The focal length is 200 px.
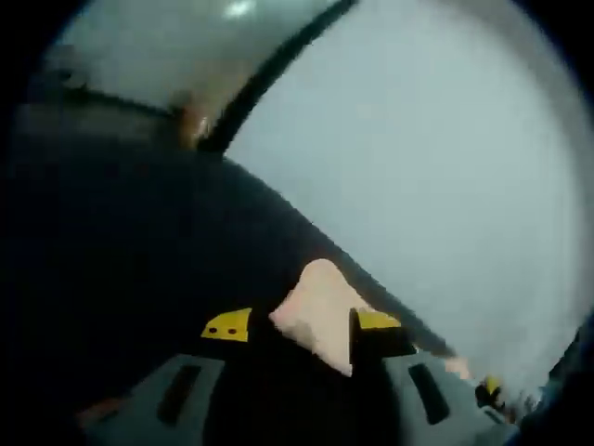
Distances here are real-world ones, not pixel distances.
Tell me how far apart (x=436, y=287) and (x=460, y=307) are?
0.175m

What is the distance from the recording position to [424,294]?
543 millimetres

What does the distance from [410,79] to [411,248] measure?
1.833 ft

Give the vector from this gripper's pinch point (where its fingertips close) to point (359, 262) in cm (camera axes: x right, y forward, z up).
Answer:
(18.2, 45.2, -6.8)

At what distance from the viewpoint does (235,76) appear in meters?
0.473

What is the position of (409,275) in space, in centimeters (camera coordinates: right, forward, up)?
(34.9, 54.8, -16.6)

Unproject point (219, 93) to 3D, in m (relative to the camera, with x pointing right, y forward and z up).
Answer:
(-0.258, 0.485, 0.412)

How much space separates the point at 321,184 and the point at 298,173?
0.077 metres

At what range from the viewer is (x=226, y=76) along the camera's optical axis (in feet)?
1.476

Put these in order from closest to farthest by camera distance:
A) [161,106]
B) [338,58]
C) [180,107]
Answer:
[161,106] < [180,107] < [338,58]

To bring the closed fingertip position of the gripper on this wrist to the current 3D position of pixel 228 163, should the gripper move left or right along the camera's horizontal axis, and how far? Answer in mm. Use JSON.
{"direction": "left", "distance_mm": 201}

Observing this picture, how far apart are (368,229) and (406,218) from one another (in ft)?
0.412

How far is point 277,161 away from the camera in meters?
0.581

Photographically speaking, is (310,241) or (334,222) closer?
(310,241)

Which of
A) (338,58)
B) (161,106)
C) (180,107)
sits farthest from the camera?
(338,58)

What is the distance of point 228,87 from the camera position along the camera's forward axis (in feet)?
1.616

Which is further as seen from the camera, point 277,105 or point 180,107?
point 277,105

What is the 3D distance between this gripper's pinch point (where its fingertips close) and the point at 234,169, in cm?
46.2

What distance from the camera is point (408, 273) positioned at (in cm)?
54.8

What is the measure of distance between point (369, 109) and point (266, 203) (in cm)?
41.5

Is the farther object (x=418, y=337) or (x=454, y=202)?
(x=454, y=202)

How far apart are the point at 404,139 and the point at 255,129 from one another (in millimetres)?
465

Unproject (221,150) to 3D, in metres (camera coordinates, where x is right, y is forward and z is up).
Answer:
(-0.269, 0.596, 0.248)

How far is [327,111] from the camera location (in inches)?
20.60

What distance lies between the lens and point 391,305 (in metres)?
0.450

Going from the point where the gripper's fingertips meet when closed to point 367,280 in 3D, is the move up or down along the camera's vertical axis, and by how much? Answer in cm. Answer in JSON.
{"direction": "down", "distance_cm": 10.2}

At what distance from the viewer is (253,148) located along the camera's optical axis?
588mm
